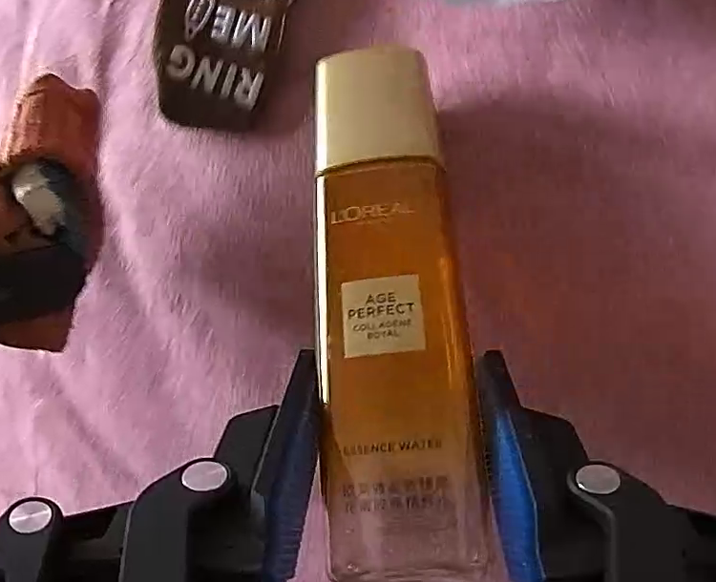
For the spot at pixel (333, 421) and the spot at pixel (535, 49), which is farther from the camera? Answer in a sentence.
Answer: Looking at the spot at pixel (333, 421) and the spot at pixel (535, 49), the one further back is the spot at pixel (535, 49).
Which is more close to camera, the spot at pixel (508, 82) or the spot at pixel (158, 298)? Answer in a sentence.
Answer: Weighing the spot at pixel (508, 82) against the spot at pixel (158, 298) for camera distance, the nearer is the spot at pixel (508, 82).
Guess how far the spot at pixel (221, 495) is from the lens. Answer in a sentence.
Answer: The distance from the camera to the spot at pixel (221, 495) is 7.9 cm.
